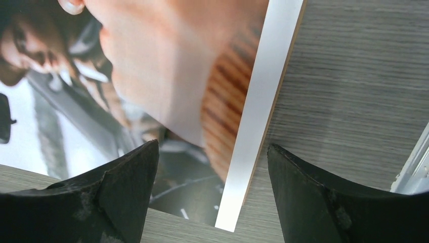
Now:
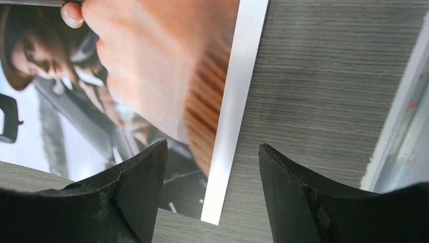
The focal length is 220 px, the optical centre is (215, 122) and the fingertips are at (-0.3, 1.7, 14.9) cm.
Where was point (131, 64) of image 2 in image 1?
[140, 57]
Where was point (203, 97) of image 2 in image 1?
[223, 95]
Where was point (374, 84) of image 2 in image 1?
[412, 99]
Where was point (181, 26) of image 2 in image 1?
[201, 12]
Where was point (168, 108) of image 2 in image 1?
[182, 108]
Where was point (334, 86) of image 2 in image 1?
[366, 100]
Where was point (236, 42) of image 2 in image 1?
[265, 34]
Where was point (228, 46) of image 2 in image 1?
[256, 37]
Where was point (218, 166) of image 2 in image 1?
[236, 173]
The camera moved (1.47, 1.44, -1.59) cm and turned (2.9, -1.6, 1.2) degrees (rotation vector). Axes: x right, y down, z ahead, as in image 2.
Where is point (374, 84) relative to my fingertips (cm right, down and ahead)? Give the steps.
In image 1: (412, 99)
Lens distortion: small
Corrected for the turn = (412, 99) rotated by (-2.9, 1.6, -1.2) degrees = (422, 105)
Disparity in x = 422 - 374 = 48 px
Pixels from centre = 422 - 215 = 207 px
Depth = (focal length × move right - pixels from centre × move ahead) / disparity = (220 × 1.47 - 207 × (-1.59)) / 48 = (323.4 - (-329.13)) / 48 = 652.53 / 48 = 13.6 cm
Right of the camera ≈ 10.0 cm
Down from the camera ≈ -2.4 cm
Offset = (right, down, depth) - fingertips = (10.0, -2.4, 13.6) - (-0.3, 1.7, 14.9) = (10.3, -4.1, -1.3) cm
If I closed now, would that point be between the fingertips? no
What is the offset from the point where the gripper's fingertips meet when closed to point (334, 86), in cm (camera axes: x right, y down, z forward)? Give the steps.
In image 1: (366, 100)
Lens distortion: small
Corrected for the turn = (366, 100) rotated by (-2.9, 1.6, -1.2) degrees = (374, 108)
Disparity in x = 374 - 334 = 40 px
Pixels from centre = 374 - 215 = 159 px
Depth = (focal length × move right - pixels from centre × move ahead) / disparity = (220 × 1.47 - 159 × (-1.59)) / 40 = (323.4 - (-252.81)) / 40 = 576.21 / 40 = 14.4 cm
Right of the camera = (x - centre x) × depth / focal length = (334 - 215) × 14.4 / 220 = 7.8 cm
Down from the camera = (y - centre y) × depth / focal length = (86 - 122) × 14.4 / 220 = -2.4 cm
Offset = (right, down, depth) - fingertips = (7.8, -2.4, 14.4) - (-0.3, 1.7, 14.9) = (8.1, -4.1, -0.5) cm
If I closed now, would that point be between the fingertips? no
